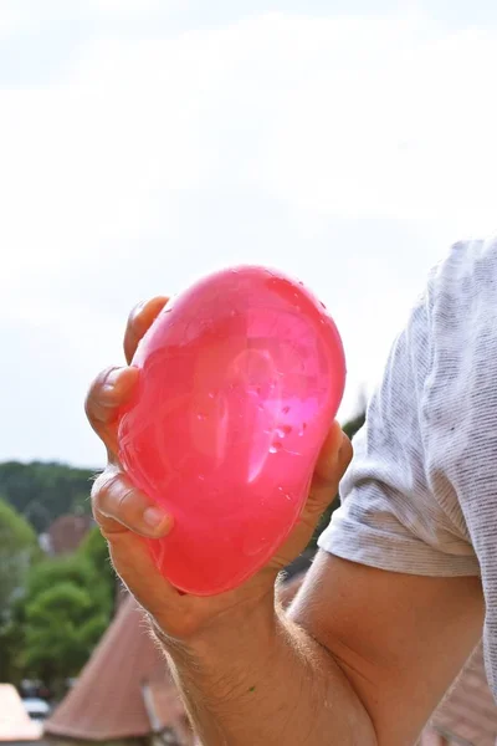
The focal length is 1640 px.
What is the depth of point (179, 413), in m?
0.773
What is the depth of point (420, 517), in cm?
80.3
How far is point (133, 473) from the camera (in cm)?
77.4
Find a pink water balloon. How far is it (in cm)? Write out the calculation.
Pixel: (231, 420)
Edge pixels: (196, 592), (261, 269)
Size in the image = √((261 − 196)² + (592 − 269)²) = 329 px
True size ≈ 15.5 cm
Distance = focal length × true size ÷ size in the image = 1640 × 15.5 ÷ 329 = 77.3 cm
